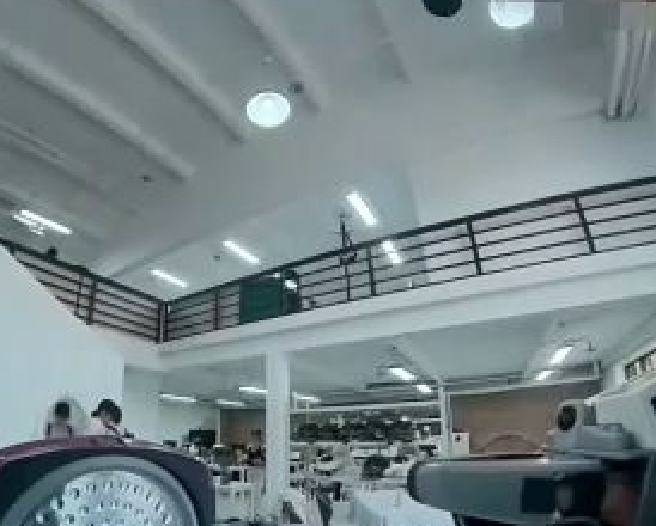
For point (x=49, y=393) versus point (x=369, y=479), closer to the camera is point (x=49, y=393).
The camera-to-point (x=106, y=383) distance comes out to three hundred twenty-three centimetres.
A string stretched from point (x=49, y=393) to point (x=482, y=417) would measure eight hundred fifty-two centimetres.
